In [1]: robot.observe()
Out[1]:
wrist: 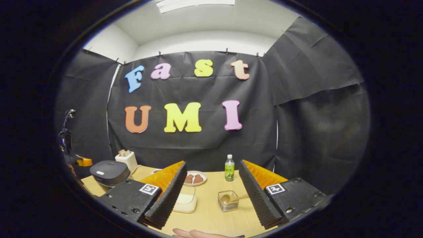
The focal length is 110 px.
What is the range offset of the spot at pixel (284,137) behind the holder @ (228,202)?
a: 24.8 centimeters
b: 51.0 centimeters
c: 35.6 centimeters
b
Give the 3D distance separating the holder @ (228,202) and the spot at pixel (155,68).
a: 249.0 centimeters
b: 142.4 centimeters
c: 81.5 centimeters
b
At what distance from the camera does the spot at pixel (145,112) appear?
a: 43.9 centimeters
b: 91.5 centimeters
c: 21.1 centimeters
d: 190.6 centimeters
b
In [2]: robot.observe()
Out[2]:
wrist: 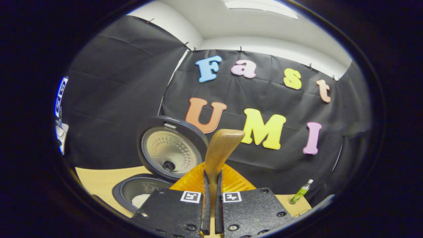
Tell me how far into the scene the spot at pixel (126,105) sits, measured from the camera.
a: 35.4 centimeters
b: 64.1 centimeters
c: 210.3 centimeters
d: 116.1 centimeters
b
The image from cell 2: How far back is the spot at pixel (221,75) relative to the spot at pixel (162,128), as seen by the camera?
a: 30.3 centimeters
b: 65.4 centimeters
b
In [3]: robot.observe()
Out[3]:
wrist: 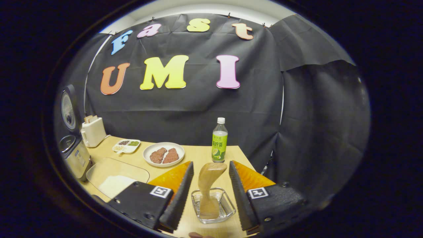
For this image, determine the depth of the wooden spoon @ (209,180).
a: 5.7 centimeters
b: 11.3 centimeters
b
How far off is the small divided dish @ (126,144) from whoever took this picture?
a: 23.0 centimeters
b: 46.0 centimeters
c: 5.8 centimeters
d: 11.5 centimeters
b
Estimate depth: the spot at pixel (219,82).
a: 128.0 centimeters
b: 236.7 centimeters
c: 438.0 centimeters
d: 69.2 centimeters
d
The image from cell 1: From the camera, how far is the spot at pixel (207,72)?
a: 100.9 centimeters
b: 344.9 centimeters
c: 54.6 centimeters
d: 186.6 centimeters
a
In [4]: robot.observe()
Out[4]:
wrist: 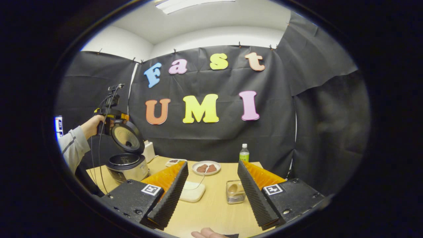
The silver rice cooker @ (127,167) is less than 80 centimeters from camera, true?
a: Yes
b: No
a
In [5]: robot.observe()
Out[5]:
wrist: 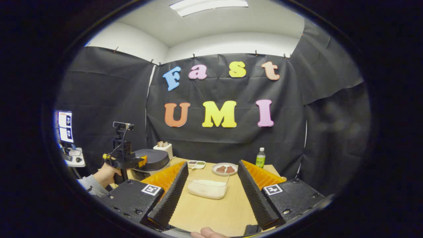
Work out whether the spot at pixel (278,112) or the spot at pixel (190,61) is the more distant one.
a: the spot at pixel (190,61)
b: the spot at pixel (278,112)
a
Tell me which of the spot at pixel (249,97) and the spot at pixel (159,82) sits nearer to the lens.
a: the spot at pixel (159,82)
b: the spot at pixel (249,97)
b
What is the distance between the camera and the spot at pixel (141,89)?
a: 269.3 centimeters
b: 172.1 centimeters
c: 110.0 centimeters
c
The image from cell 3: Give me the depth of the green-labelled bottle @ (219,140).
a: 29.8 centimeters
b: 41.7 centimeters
b
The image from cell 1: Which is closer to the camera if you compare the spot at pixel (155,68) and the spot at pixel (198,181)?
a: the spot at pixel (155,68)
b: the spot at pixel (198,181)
b
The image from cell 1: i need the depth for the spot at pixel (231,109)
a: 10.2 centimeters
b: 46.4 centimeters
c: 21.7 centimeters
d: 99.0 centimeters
d
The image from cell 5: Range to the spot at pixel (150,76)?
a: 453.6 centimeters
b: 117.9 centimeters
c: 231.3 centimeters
b
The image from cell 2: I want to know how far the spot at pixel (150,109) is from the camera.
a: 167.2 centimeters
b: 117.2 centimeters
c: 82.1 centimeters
c
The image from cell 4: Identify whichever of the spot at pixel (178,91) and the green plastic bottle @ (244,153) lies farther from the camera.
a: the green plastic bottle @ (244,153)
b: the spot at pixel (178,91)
b
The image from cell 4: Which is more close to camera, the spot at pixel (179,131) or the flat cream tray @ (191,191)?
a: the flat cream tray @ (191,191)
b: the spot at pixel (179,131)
a
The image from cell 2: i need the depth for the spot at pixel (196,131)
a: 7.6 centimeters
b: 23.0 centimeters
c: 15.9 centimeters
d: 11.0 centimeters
b
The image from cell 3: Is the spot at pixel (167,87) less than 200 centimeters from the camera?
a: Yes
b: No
a
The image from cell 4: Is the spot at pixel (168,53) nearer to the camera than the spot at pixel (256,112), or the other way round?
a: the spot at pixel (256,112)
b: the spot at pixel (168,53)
a
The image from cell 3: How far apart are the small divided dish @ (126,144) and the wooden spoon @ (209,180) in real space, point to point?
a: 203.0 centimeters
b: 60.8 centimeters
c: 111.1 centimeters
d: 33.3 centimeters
b
